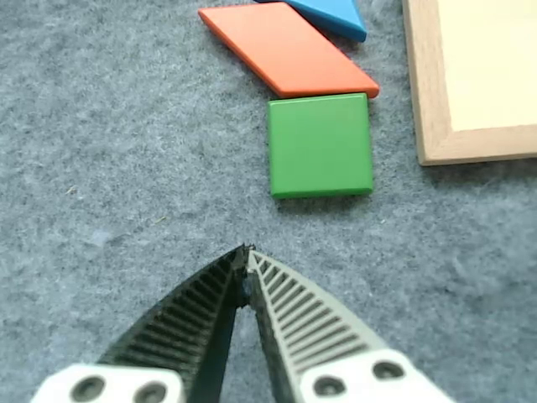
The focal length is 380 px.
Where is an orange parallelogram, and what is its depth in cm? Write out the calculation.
Location: (287, 49)
Endpoints: (263, 79), (311, 26)
Span in the image = √((311 − 263)² + (79 − 26)²) = 72 px
Real span ≈ 2.6 cm
Depth = focal length × real span / span in the image = 380 × 2.6 / 72 = 13.7 cm
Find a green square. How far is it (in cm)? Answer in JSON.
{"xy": [320, 144], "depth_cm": 13.0}
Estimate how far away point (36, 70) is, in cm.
16.3
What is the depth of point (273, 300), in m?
0.10
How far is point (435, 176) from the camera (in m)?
0.13
